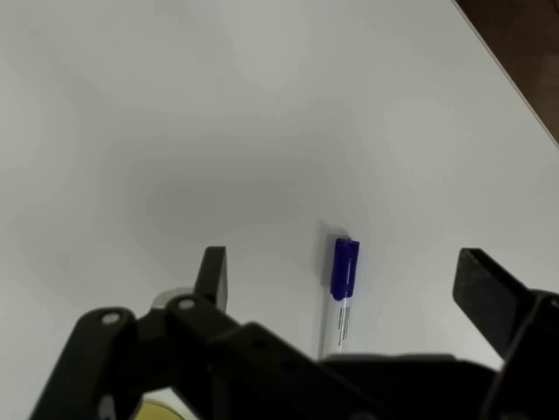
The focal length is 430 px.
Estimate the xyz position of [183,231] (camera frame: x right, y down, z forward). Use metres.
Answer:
(-0.064, 0.015, 0.281)

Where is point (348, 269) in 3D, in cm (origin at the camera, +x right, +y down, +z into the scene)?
(4.5, 3.9, 28.3)

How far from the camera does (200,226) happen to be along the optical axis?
0.281 m

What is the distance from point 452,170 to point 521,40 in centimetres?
95.3

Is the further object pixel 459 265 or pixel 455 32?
pixel 455 32

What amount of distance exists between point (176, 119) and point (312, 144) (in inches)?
3.44

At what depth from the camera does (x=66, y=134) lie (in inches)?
10.21

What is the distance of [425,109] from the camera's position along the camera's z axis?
0.278 m

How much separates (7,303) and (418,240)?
283 millimetres

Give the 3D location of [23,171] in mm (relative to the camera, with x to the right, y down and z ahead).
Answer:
(-161, -24, 262)

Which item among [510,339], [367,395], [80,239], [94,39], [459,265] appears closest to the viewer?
[367,395]

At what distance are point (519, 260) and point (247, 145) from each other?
0.685 feet

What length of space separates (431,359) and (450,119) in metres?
0.218

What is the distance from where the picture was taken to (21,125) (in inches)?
10.06

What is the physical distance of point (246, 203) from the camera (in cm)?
28.1

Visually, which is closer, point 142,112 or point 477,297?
point 477,297

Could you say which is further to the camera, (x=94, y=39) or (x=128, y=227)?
(x=128, y=227)

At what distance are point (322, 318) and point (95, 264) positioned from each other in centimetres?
16.1

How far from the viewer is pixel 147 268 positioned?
28.5cm

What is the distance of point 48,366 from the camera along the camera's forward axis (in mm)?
294

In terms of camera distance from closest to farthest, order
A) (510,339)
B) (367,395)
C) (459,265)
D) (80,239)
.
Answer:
(367,395) < (510,339) < (459,265) < (80,239)

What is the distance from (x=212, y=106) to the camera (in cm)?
26.4

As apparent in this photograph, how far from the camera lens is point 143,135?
0.866 ft
